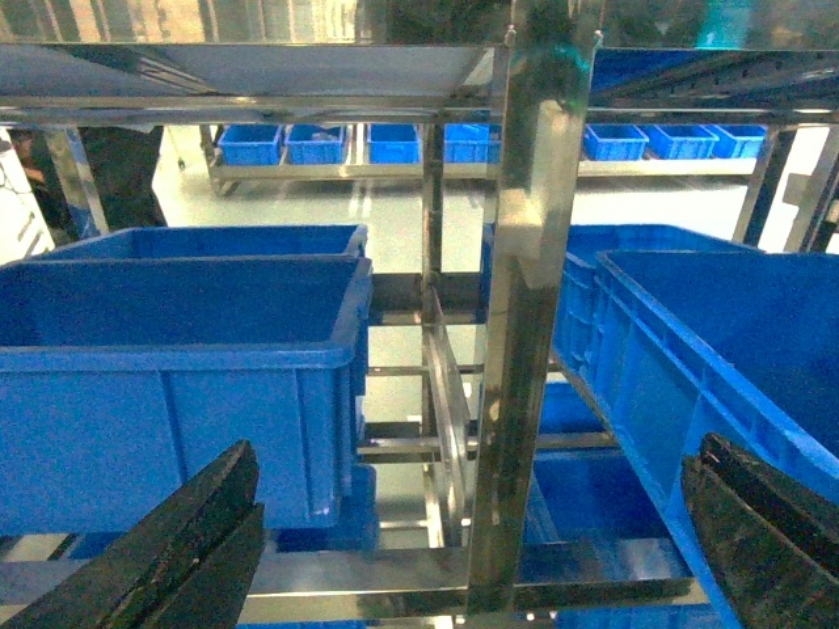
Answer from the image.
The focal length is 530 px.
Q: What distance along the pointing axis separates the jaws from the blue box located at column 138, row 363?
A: 0.230 meters
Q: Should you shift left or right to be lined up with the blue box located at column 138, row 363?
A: left
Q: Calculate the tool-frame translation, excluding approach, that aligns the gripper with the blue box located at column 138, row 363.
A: 0.212 meters to the left / 0.137 meters down
